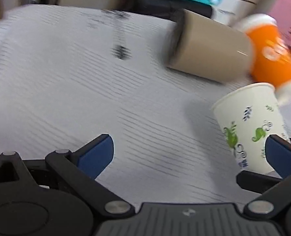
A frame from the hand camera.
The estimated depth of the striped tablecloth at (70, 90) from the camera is 24.3 centimetres.
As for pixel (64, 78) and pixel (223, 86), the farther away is pixel (223, 86).
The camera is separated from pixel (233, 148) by 20.3 centimetres.
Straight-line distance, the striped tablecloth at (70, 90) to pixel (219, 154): 17.4 centimetres.
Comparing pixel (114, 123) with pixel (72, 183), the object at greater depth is pixel (114, 123).
